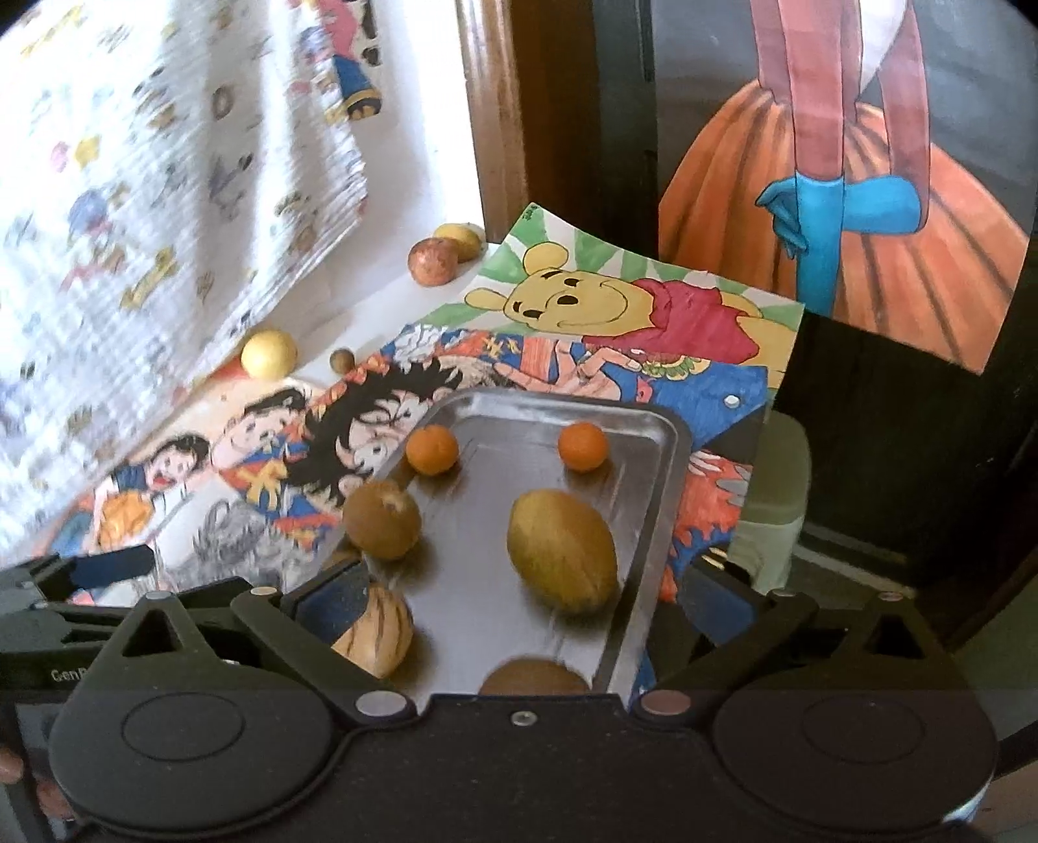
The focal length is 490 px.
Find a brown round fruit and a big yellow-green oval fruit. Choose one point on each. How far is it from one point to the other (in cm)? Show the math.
Brown round fruit: at (381, 519), depth ≈ 27.3 cm
Big yellow-green oval fruit: at (562, 552), depth ≈ 22.9 cm
Difference in the image plane ≈ 10.2 cm
Depth difference = 27.3 − 22.9 = 4.4 cm
Distance = √(difference in the image plane² + depth difference²) = √(10.2² + 4.4²) = 11.1 cm
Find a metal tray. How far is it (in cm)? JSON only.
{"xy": [656, 454], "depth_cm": 32.2}
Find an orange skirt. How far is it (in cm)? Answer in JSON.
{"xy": [898, 270], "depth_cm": 51.2}
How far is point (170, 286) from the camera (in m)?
0.343
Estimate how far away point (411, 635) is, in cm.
23.5
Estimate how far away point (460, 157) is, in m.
0.574
